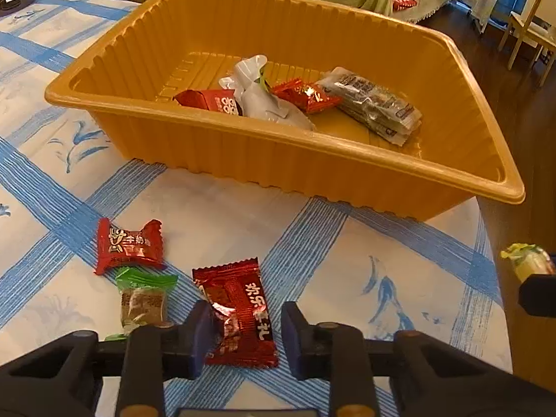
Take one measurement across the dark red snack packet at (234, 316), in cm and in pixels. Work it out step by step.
Real size ≈ 4.9 cm
Edges: (225, 264), (243, 367)
Size in the image = √((243 - 225)² + (367 - 264)²) = 105 px
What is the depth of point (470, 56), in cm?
224.9
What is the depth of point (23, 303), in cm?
16.7
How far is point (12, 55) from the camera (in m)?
0.330
